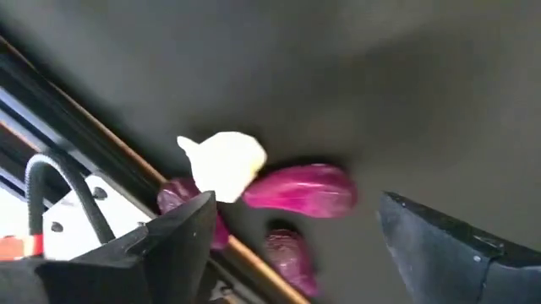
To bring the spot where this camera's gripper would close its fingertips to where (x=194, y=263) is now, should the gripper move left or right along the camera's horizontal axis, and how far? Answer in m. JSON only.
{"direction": "left", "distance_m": 0.034}

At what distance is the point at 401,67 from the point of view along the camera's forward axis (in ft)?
0.398

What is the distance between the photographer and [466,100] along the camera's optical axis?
12.5 cm

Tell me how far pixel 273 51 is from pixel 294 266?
0.136 metres

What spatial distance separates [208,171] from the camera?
144 millimetres

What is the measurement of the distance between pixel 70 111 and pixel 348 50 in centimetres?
15.3

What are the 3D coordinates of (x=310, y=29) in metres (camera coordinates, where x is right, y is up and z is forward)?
(0.016, 0.054, 0.118)

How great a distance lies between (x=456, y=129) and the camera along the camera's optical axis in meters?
0.133

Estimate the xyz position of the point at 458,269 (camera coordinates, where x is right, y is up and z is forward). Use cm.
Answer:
(4.4, -2.7, 6.5)

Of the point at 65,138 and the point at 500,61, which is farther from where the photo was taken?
the point at 65,138

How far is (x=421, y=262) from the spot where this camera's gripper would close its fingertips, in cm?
4.7

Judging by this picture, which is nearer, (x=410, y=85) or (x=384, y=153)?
(x=410, y=85)

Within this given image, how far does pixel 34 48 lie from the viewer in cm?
14.1

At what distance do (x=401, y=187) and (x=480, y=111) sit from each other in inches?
2.12

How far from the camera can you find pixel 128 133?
0.534 feet

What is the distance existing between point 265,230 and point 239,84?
0.342 ft

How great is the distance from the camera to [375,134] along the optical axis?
5.54 inches

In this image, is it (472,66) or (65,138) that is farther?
(65,138)

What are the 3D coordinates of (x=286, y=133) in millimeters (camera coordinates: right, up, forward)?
(8, 12, 148)

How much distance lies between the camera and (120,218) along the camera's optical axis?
17.4 centimetres

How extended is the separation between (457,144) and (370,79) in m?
0.058

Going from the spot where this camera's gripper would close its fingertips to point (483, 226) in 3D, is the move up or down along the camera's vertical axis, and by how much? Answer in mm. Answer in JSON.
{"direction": "down", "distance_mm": 25}

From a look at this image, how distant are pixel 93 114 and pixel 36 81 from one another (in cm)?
3.0

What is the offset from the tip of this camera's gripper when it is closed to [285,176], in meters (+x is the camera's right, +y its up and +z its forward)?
(-0.003, 0.007, 0.037)

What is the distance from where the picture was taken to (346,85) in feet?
0.424
